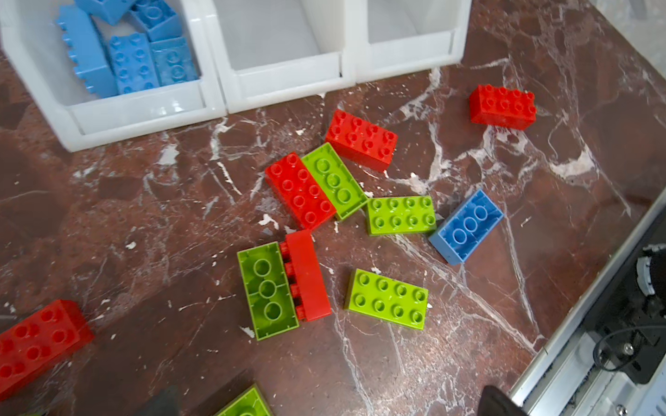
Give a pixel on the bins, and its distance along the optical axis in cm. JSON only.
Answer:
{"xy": [217, 72], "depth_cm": 24.7}

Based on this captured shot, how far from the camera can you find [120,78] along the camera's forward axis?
0.850ft

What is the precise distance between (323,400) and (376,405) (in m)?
0.043

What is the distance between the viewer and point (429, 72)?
0.357 m

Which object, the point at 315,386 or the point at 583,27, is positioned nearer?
the point at 315,386

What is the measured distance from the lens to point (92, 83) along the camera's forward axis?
0.846 ft

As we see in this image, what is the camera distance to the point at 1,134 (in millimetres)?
254

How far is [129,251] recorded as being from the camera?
0.243m

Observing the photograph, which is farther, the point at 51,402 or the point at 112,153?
the point at 112,153

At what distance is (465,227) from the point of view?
0.917ft

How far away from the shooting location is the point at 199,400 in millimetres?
220

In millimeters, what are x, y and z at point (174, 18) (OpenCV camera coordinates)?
(-140, -155, 283)

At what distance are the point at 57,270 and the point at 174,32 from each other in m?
0.212

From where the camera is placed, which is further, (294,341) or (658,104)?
(658,104)

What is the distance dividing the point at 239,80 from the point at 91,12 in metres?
0.133

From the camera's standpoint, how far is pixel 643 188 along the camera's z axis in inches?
14.26

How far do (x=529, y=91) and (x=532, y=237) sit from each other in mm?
168

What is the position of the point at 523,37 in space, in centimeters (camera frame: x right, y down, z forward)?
(23.6, -19.6, 40.3)
